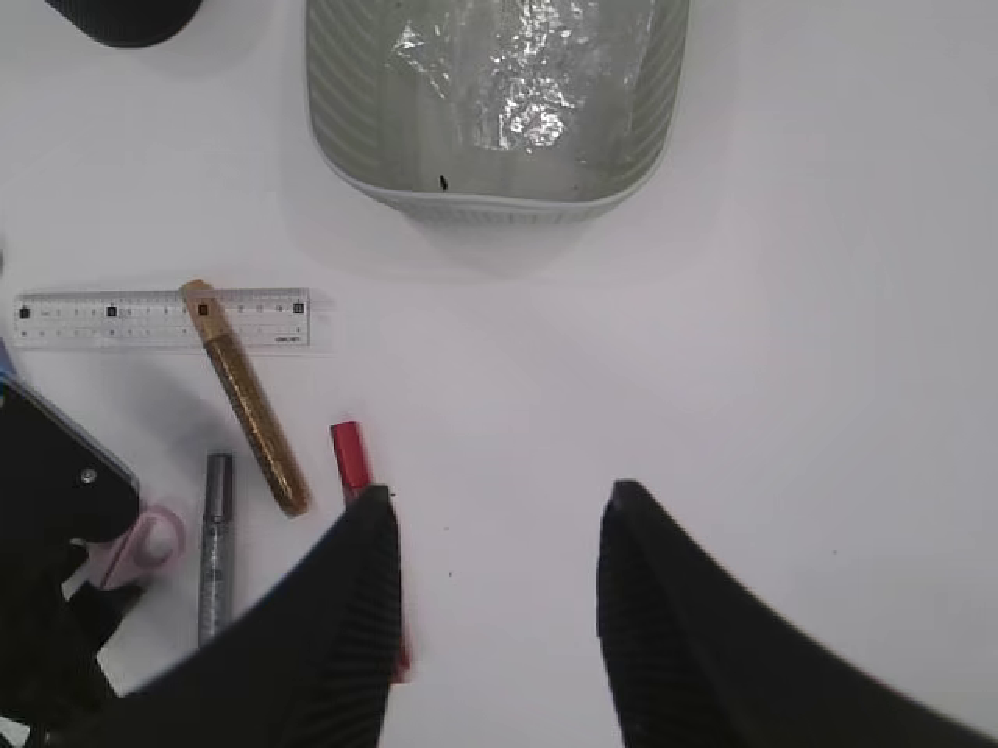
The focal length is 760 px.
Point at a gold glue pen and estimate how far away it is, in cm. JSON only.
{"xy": [272, 451], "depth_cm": 38.0}
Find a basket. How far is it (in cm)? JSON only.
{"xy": [379, 123], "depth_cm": 39.6}
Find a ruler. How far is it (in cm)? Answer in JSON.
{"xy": [268, 318], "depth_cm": 39.7}
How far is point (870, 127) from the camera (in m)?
0.39
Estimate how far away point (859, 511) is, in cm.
38.2
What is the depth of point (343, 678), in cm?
7.9
